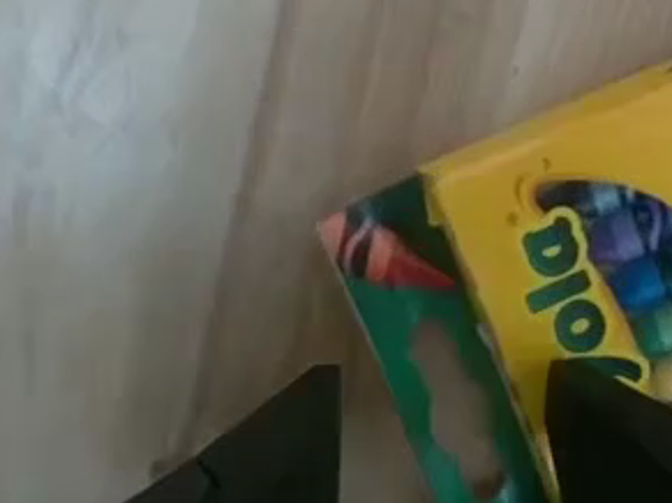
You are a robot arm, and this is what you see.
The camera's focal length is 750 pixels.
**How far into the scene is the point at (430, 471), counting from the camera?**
Around 10.6 cm.

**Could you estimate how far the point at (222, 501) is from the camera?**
Around 6.5 cm.

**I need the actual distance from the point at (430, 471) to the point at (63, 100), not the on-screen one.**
Around 7.1 cm.

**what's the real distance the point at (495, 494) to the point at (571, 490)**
Around 1.6 cm.

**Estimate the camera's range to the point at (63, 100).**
Around 10.0 cm.

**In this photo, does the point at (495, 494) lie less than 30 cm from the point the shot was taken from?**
Yep.

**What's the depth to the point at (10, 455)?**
Around 10.8 cm.

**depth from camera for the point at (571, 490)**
Around 9.4 cm.

